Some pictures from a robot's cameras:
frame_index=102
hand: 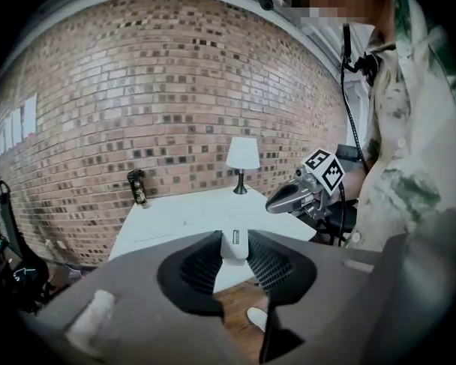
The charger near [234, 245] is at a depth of 10.3 cm.
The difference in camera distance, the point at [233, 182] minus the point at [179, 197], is 16.3 cm.
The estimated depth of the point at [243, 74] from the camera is 56.7 cm.
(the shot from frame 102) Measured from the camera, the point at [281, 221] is 47.4 cm away.
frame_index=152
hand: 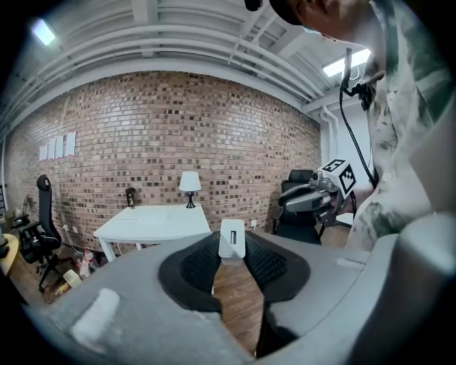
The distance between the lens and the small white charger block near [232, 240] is 10.0 cm.
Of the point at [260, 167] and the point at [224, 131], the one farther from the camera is the point at [260, 167].
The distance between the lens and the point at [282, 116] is 144.1 cm.
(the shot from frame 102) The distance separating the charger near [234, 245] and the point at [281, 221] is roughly 45.4 cm.
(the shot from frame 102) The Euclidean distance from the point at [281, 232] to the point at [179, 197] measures 57.6 cm.
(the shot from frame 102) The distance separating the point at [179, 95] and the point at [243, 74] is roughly 45.2 cm.
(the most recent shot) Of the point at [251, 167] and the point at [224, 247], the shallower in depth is the point at [224, 247].
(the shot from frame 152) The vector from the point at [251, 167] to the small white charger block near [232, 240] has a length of 127.6 cm.
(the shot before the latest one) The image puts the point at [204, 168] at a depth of 70.6 cm.
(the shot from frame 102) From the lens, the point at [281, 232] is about 41.0 cm away.
